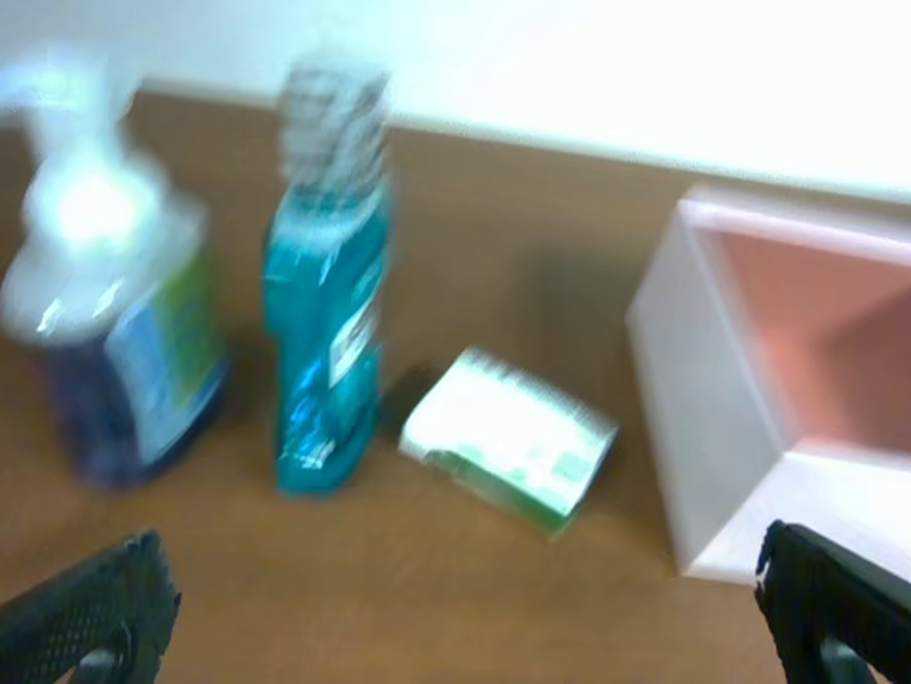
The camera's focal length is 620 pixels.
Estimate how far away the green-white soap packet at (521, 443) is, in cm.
28.8
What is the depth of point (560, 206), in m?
0.52
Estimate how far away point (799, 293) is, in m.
0.40
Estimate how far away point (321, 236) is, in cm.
19.9
